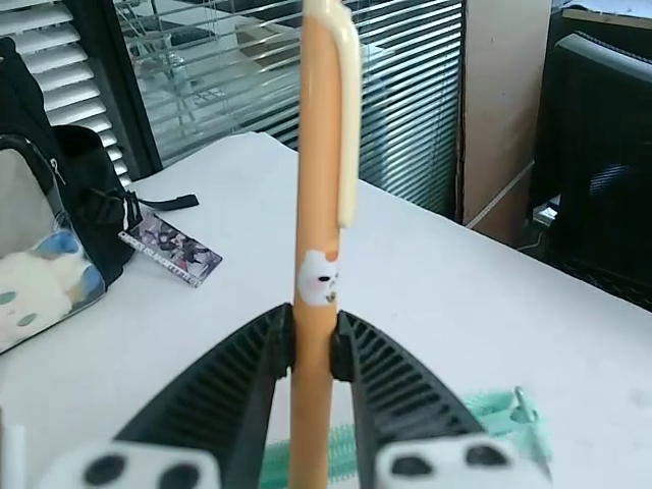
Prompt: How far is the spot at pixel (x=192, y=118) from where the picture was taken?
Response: It's about 67.1 cm away.

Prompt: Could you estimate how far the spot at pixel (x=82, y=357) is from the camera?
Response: Its depth is about 40.6 cm.

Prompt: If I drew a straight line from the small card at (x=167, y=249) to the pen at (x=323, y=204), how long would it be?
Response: Somewhere around 39.6 cm.

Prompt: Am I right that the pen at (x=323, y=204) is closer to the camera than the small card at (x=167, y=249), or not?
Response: yes

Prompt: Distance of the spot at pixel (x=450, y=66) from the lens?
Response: That's 108.2 cm.

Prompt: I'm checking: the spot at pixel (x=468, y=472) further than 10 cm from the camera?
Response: no

